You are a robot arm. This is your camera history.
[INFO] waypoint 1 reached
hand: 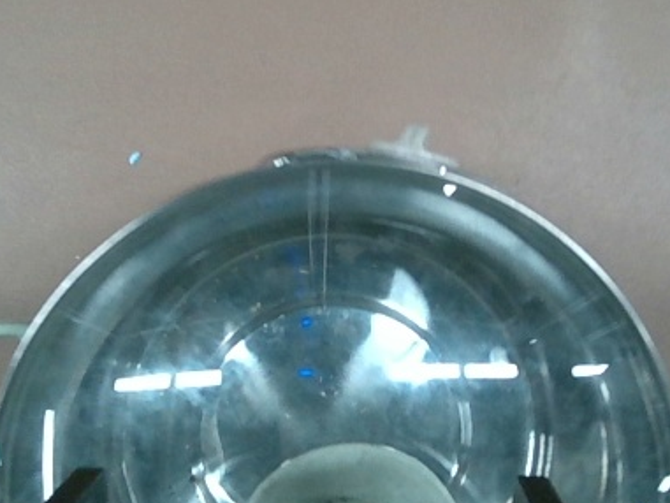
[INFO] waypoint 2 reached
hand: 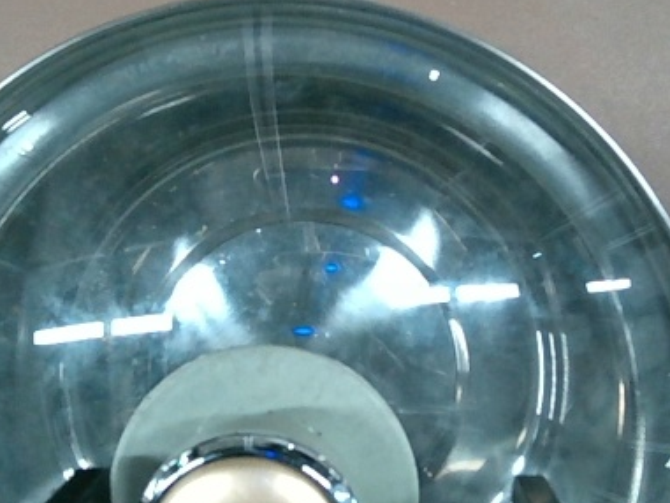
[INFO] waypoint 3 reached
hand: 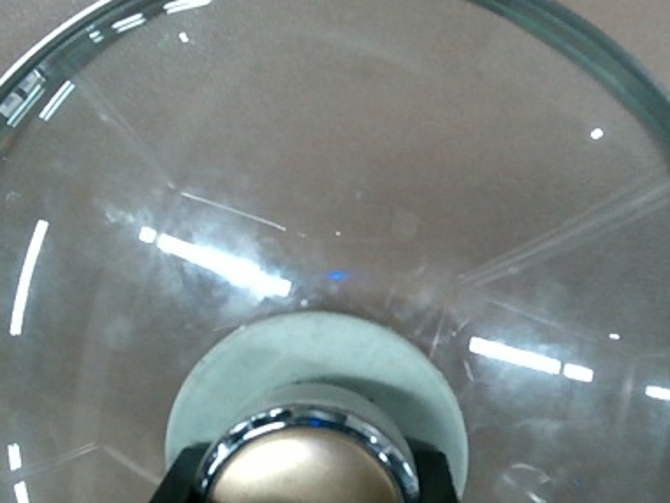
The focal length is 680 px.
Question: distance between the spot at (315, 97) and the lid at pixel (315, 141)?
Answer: 1.2 centimeters

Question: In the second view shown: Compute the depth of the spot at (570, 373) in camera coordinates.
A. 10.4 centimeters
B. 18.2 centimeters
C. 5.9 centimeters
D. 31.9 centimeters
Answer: B.

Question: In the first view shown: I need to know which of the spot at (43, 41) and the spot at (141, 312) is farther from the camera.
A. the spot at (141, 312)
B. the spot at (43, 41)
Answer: B.

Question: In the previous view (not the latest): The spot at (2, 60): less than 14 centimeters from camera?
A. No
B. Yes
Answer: A.

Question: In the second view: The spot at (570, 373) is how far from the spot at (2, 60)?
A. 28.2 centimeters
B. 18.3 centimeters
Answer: A.

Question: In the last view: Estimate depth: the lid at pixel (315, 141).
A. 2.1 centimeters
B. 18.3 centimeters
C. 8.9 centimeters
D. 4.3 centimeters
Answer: B.

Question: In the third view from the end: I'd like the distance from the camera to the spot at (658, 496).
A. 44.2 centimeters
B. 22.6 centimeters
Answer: B.

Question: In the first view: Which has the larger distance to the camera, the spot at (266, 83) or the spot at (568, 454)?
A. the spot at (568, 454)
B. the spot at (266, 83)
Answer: B.

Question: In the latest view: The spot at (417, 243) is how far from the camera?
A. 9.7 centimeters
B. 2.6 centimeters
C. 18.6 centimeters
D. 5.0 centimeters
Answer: C.

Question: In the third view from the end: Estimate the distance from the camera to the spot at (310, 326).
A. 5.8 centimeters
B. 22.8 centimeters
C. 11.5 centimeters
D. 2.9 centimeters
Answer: B.

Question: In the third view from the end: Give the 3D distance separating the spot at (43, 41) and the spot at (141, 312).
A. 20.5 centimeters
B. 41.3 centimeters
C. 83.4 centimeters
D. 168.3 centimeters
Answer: A.

